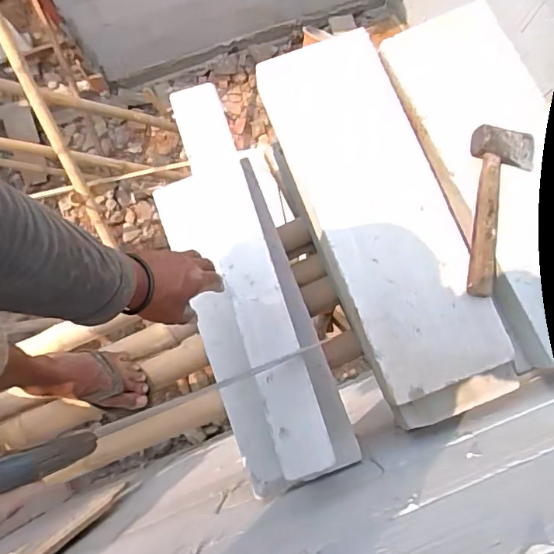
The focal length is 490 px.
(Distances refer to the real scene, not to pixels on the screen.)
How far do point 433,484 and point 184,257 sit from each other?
0.409 meters

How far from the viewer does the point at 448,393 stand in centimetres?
80.2

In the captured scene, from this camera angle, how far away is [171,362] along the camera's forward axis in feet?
3.162

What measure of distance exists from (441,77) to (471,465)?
0.636 meters

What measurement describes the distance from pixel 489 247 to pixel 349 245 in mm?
214

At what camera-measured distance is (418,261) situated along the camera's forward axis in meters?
0.768

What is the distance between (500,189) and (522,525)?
0.535 m

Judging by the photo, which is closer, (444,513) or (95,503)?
(444,513)

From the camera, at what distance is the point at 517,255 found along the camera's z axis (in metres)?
0.773

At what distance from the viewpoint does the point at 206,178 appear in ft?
2.807

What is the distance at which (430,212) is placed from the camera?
79.0 cm

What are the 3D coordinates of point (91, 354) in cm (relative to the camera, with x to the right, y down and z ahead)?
(-36.4, 15.2, 95.5)

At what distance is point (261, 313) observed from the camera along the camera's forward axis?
68.5 cm

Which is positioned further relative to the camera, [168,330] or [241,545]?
[168,330]

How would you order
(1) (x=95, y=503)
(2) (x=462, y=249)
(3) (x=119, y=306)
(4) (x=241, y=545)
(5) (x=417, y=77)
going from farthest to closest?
(1) (x=95, y=503)
(5) (x=417, y=77)
(2) (x=462, y=249)
(4) (x=241, y=545)
(3) (x=119, y=306)

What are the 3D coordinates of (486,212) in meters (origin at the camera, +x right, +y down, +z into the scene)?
(0.329, -0.101, 0.760)

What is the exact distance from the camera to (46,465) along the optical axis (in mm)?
358

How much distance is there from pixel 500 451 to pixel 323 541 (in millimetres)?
259

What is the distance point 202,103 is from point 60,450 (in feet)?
1.942

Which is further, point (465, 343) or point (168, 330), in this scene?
point (168, 330)

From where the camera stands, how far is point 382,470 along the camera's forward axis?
764 mm

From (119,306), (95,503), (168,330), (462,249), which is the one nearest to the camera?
(119,306)

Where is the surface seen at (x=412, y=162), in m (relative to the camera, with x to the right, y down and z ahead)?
(0.226, -0.191, 0.810)
